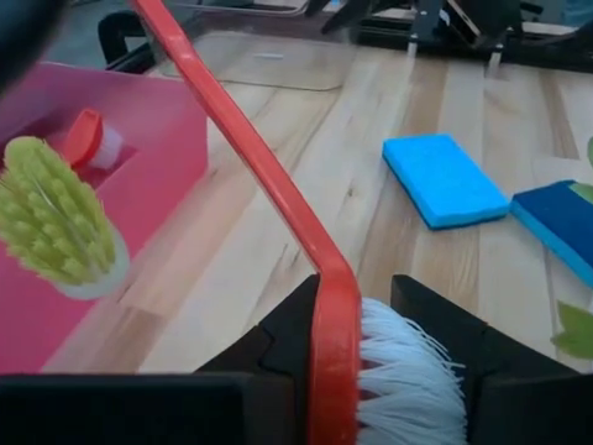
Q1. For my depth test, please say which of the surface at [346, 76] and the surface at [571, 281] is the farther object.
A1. surface at [346, 76]

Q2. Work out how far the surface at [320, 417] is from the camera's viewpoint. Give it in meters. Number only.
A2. 0.07

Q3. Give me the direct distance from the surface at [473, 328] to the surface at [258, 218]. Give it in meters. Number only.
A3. 0.24

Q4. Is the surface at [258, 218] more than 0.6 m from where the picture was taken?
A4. No

